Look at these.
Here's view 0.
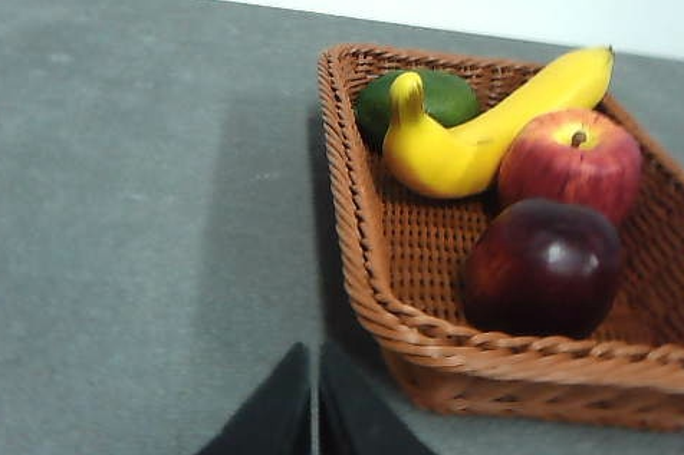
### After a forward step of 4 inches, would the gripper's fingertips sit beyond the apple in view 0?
No

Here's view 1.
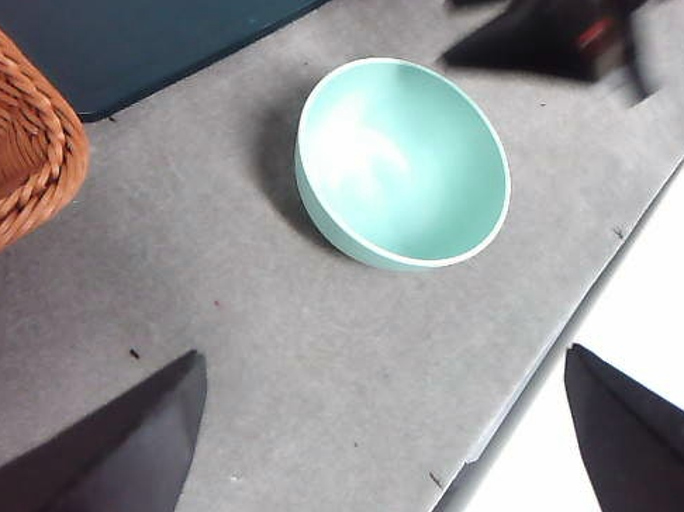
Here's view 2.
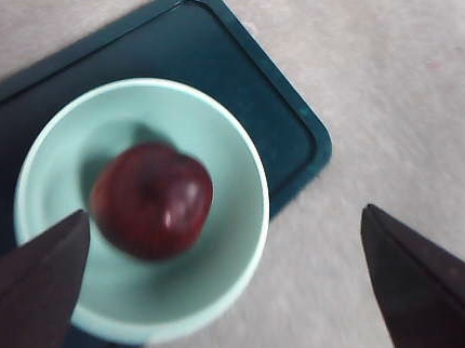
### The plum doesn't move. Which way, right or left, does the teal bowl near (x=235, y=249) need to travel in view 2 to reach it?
Left

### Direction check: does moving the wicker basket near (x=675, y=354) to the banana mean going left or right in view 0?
Left

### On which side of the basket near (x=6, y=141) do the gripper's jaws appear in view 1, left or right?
Right

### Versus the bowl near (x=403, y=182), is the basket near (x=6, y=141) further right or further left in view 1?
Left

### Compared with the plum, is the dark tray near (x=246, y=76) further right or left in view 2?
Right

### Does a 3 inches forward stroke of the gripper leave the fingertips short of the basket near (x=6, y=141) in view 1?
Yes

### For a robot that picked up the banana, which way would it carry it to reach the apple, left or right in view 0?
Right

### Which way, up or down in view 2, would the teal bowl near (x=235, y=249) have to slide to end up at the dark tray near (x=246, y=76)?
Up

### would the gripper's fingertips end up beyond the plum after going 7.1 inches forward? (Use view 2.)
Yes

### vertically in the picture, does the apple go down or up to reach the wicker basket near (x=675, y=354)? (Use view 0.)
Down

